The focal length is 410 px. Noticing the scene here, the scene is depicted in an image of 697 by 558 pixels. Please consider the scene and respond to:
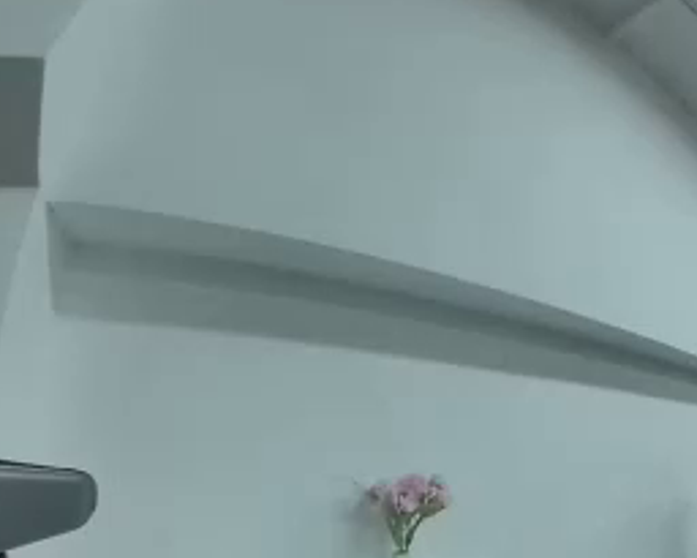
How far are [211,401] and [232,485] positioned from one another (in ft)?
0.542

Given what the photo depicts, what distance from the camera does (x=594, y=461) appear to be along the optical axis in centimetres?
102.0

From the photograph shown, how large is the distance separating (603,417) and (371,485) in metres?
0.828

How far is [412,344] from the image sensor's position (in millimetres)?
974

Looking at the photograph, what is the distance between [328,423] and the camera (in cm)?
83.7

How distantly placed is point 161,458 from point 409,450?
1.673 feet

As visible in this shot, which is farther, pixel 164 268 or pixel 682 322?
pixel 682 322

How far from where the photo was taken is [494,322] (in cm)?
108.3

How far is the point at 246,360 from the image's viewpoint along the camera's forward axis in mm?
840

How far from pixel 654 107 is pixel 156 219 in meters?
2.274

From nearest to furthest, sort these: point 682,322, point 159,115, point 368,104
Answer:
point 159,115, point 368,104, point 682,322

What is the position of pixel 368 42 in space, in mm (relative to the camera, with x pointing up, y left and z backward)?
(616, -27, -1086)

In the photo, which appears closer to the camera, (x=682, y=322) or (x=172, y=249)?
(x=172, y=249)

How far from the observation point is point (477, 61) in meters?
1.245

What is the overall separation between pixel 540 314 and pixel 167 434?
36.52 inches

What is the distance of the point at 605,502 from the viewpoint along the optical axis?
97.4cm

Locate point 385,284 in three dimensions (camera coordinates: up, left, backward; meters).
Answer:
(-0.011, -0.082, -0.965)

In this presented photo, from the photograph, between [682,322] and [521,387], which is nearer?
[521,387]

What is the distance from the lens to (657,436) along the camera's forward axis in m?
1.162

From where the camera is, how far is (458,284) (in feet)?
3.053

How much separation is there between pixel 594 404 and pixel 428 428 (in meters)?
0.632

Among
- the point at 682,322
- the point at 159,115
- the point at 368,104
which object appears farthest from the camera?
the point at 682,322

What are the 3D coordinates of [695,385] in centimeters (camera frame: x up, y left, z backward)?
(-39.2, -152.5, -137.1)
